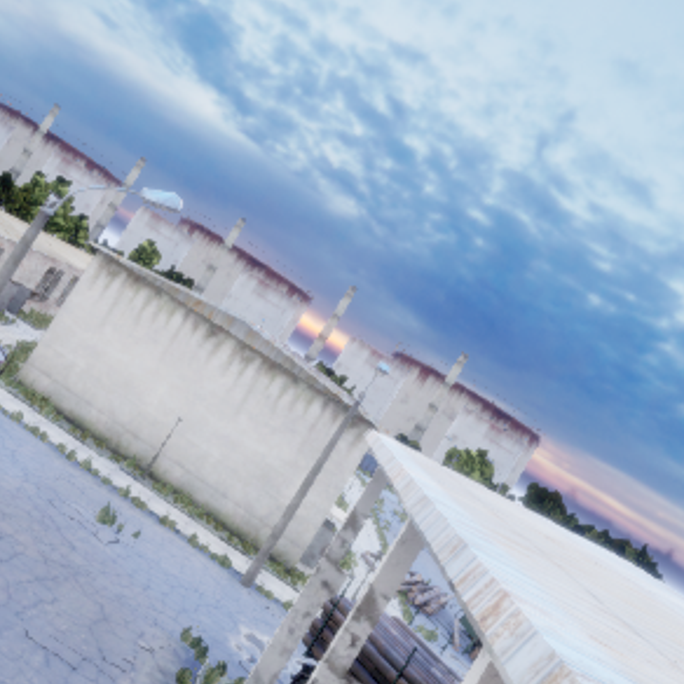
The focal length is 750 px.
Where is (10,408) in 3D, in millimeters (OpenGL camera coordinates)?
(-14858, -2939, -32024)

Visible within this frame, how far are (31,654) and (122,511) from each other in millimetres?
12597

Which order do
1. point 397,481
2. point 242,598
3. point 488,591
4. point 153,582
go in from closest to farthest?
point 488,591, point 397,481, point 153,582, point 242,598

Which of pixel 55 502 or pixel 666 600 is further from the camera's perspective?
pixel 55 502

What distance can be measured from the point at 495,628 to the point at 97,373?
110 feet

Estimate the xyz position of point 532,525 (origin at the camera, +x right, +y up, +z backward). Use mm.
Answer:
(3342, -3282, -14602)

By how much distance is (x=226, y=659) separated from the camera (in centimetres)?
2317

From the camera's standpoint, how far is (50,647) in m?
17.4

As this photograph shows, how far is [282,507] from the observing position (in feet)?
118

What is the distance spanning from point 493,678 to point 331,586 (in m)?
13.4

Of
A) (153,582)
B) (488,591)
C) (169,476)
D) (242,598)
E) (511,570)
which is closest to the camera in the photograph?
(488,591)

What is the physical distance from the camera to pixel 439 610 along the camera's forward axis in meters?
49.0

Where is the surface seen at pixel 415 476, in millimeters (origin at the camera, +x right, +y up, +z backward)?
(1007, -1969, -11688)

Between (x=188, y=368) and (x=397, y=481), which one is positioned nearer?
(x=397, y=481)

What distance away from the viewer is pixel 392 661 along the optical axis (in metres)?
20.9

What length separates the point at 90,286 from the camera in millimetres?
36170

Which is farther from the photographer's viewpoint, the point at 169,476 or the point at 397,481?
the point at 169,476

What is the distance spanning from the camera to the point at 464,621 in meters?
48.3

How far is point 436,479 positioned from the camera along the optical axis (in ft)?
44.9

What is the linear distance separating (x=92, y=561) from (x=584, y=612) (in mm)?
19866

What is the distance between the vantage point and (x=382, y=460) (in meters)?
14.6

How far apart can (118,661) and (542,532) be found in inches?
444

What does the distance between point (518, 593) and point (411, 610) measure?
41701mm
